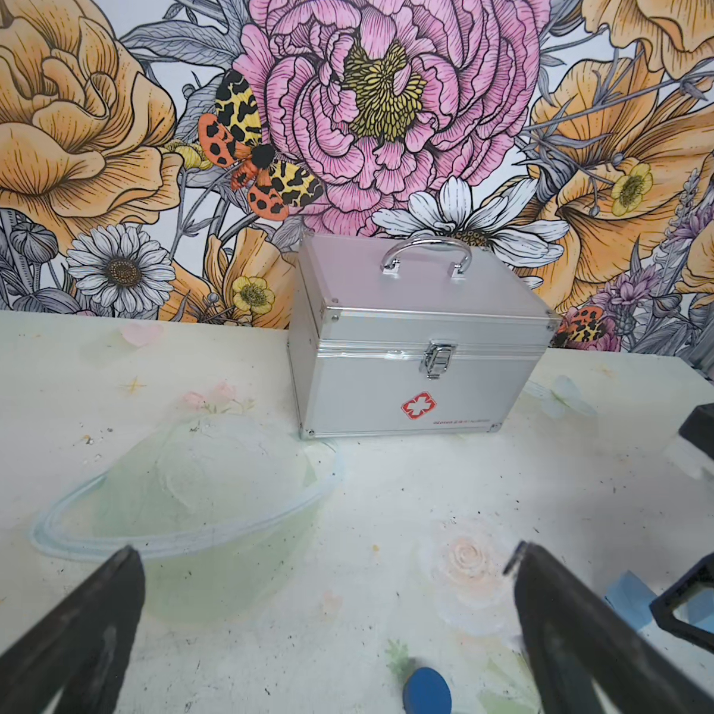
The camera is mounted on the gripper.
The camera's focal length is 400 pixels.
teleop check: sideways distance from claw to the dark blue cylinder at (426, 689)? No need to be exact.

7 centimetres to the right

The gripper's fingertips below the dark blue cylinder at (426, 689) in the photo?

no

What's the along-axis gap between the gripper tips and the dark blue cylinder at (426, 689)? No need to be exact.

8 centimetres

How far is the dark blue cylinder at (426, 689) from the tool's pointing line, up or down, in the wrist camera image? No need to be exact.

23 centimetres down

